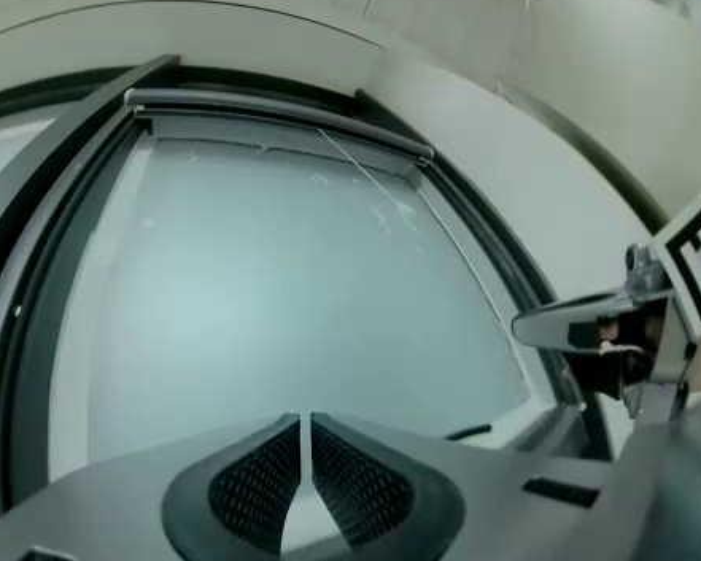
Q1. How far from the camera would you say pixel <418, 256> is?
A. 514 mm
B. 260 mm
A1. A. 514 mm

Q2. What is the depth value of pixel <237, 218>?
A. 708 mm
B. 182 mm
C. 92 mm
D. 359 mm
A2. D. 359 mm

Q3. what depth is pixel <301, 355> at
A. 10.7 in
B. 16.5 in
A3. A. 10.7 in

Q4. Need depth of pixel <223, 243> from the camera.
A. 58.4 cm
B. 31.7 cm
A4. B. 31.7 cm

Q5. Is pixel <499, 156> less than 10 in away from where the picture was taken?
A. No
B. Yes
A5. A. No

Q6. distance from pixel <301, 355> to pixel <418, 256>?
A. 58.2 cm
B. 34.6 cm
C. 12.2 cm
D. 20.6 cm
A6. B. 34.6 cm

